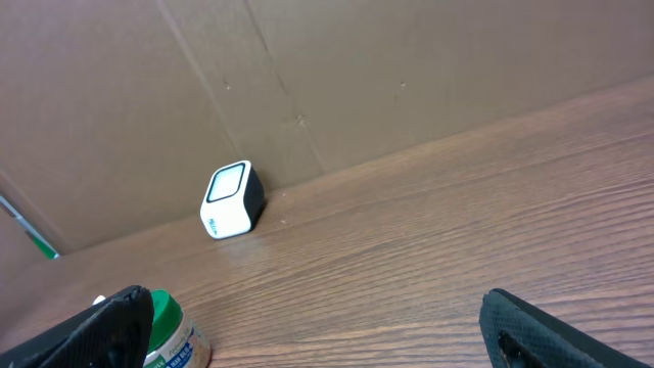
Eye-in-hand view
alignment offset from the gripper's centerline to the green-lidded jar near <178, 348>:
13.9 cm to the left, 20.0 cm down
the green-lidded jar near <178, 348> ahead of fingertips along the gripper's axis:
14.5 cm
